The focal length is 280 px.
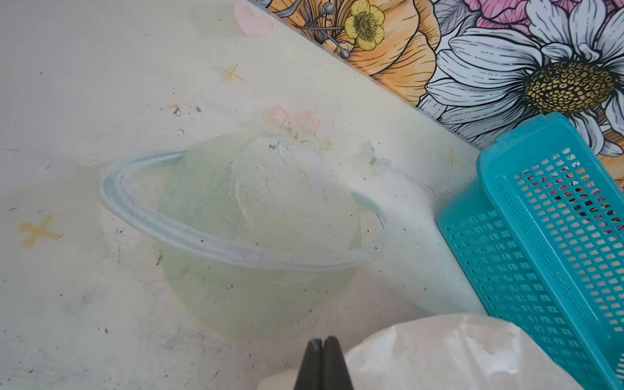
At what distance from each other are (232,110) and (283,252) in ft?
0.501

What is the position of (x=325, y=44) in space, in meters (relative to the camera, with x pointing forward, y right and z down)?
(0.435, 0.022, -0.216)

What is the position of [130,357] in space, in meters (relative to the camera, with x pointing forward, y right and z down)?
(0.203, -0.125, 0.106)

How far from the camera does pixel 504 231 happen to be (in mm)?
268

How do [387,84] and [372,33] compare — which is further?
[387,84]

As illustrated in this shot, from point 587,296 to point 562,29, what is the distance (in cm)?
35.7

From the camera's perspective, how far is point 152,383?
20.3cm

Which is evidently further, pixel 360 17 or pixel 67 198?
pixel 360 17

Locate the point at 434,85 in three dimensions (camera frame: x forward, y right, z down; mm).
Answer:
(430, 190, -158)

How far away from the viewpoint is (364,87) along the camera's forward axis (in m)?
0.406

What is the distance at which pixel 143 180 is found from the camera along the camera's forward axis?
0.822 ft

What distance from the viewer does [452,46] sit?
38.0 cm

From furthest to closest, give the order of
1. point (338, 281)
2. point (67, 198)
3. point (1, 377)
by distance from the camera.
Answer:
point (338, 281) → point (67, 198) → point (1, 377)

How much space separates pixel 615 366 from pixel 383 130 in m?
0.437

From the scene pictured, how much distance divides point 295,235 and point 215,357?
0.115m

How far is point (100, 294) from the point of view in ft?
0.691

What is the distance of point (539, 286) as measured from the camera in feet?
0.847

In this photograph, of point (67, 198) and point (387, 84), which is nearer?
point (67, 198)

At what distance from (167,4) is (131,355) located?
335mm

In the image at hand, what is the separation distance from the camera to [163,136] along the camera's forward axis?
0.272 metres

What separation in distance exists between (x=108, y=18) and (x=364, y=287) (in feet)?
1.194

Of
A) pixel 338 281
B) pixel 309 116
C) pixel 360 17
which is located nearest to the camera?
pixel 338 281

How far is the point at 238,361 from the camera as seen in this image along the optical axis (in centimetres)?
22.5
